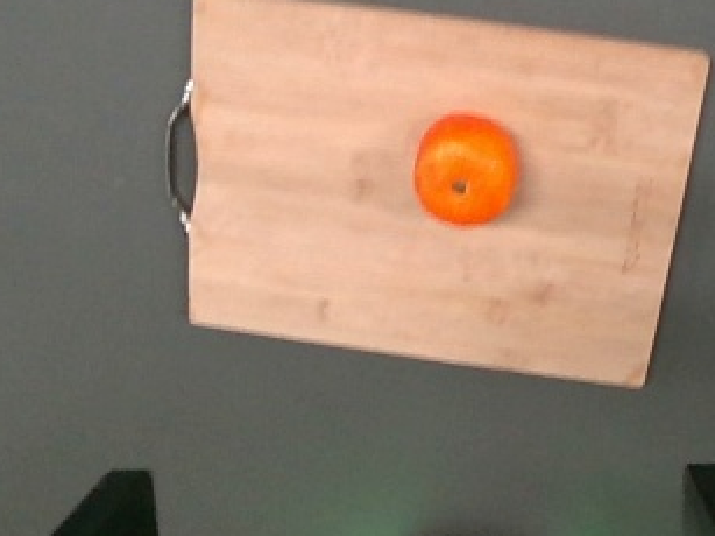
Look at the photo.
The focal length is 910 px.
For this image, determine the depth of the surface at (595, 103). 55.5 cm
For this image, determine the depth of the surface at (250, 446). 72.1 cm
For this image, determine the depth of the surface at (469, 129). 54.4 cm
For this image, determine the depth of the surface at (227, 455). 72.9 cm
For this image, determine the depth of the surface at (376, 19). 56.3 cm
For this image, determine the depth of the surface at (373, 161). 60.0 cm
